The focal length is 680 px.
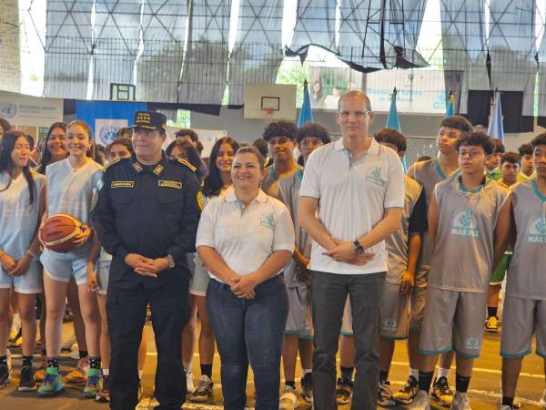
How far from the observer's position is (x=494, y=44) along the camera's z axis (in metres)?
18.6

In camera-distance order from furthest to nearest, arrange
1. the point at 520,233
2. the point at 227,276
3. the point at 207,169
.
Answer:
the point at 207,169 > the point at 520,233 > the point at 227,276

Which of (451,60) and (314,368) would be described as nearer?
(314,368)

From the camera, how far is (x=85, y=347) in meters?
5.63

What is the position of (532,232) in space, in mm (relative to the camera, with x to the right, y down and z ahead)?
(1798, 192, 4684)

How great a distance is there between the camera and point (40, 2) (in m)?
19.8

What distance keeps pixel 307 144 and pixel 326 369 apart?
191cm

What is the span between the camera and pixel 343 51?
19156 millimetres

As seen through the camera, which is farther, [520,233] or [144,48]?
[144,48]

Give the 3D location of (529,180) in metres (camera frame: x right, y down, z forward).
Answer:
(1.82, -0.17, 4.80)

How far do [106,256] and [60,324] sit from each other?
0.67m

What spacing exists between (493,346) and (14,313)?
195 inches

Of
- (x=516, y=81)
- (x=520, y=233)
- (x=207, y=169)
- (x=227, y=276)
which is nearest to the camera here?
(x=227, y=276)

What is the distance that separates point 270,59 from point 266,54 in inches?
8.2

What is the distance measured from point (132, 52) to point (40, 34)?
2779 millimetres

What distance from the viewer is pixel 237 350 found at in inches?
157

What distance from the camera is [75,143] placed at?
5.03 meters

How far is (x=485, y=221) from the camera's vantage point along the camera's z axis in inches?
185

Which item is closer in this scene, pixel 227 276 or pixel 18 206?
pixel 227 276

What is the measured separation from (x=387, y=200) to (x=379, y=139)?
1167 millimetres

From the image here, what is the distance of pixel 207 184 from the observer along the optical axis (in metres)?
5.15

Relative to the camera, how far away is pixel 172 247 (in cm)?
428

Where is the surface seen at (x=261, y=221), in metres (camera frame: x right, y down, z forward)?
(-0.07, 0.10, 4.05)
